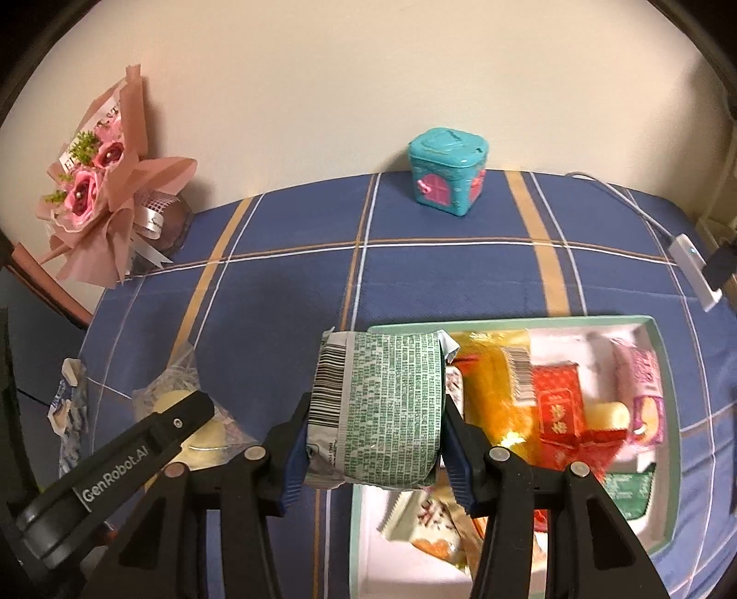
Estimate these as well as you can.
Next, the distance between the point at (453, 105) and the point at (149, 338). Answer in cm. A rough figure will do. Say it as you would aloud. Fifty-three centimetres
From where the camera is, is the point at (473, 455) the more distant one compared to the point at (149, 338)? No
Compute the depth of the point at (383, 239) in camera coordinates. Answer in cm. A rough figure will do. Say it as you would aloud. Thirty-one centimetres
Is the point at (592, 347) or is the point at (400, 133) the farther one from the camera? The point at (400, 133)
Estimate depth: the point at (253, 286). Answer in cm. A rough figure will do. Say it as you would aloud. Thirty-two centimetres
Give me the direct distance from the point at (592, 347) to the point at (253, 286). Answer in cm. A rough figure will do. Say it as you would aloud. Thirty-seven centimetres
